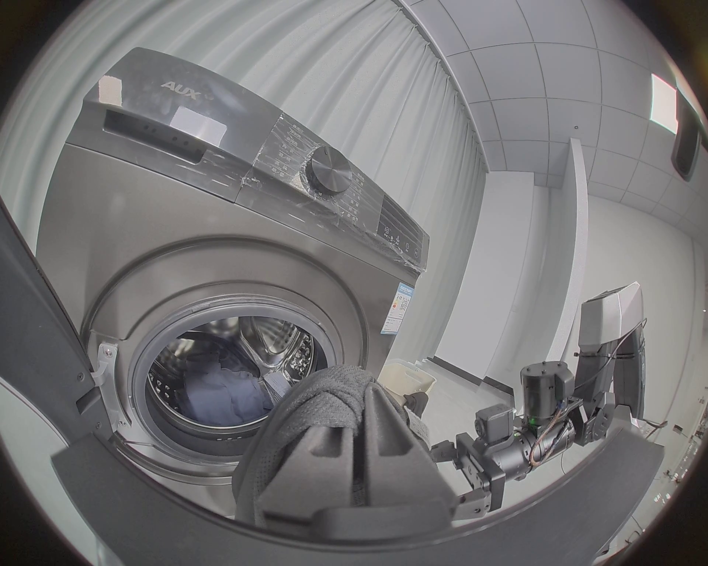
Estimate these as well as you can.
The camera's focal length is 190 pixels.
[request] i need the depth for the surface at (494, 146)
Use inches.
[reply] 70.9 in
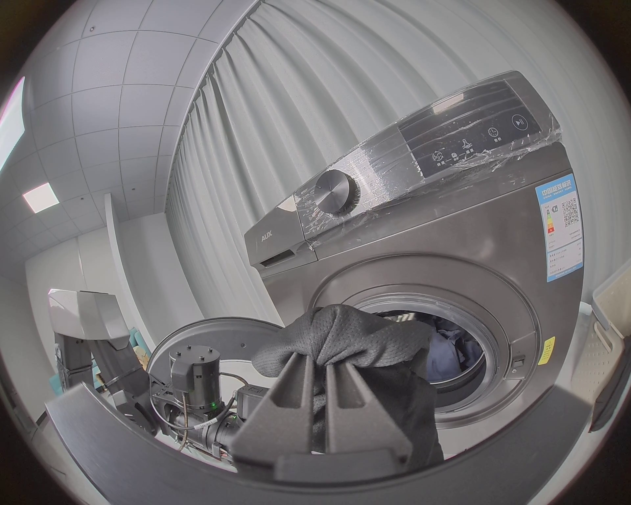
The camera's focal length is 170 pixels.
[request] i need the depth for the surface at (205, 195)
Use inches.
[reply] 60.4 in
